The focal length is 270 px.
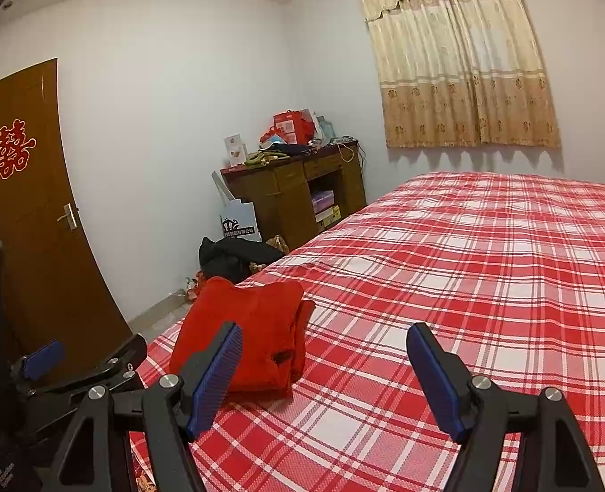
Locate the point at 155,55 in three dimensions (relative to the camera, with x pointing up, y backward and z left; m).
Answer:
(1.423, -1.459, 1.136)

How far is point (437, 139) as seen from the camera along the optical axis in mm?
1888

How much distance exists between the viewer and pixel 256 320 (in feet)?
1.252

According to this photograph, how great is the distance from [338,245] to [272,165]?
3.946 ft

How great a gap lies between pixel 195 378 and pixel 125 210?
73.78 inches

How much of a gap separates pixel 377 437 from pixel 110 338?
174.4cm

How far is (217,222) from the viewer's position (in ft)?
6.775

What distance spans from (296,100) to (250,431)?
2825 mm

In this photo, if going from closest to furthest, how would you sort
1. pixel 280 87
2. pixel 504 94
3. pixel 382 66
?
pixel 504 94 → pixel 382 66 → pixel 280 87

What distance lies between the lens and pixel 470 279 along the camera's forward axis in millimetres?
423

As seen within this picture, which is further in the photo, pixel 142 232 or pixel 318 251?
pixel 142 232

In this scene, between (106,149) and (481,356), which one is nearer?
(481,356)

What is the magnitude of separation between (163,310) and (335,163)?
1754 mm

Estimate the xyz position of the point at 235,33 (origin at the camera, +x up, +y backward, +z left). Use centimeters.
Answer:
(194.9, -189.2, 65.7)

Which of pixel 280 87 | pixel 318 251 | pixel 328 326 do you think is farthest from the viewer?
pixel 280 87

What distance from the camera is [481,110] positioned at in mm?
1520

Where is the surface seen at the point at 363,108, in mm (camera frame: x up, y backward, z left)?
(1274, -2248, -542)

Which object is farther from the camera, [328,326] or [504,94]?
[504,94]

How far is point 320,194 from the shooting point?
2.197m

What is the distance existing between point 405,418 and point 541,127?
2184mm

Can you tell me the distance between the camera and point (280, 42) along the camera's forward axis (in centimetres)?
226.0

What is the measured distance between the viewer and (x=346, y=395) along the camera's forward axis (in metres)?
0.281

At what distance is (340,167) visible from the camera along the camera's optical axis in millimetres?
2239
